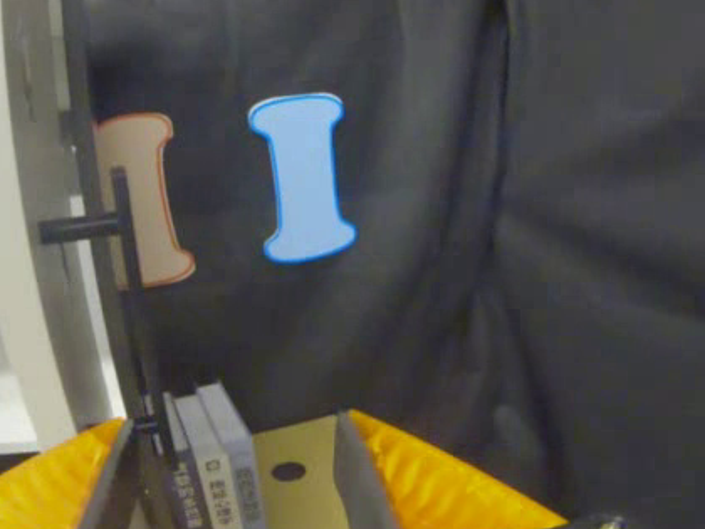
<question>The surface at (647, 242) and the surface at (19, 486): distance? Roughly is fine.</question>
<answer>81 centimetres.</answer>
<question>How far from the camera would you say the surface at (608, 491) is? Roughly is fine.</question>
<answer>79 centimetres.</answer>
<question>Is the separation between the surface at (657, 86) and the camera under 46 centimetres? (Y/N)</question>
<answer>N.</answer>
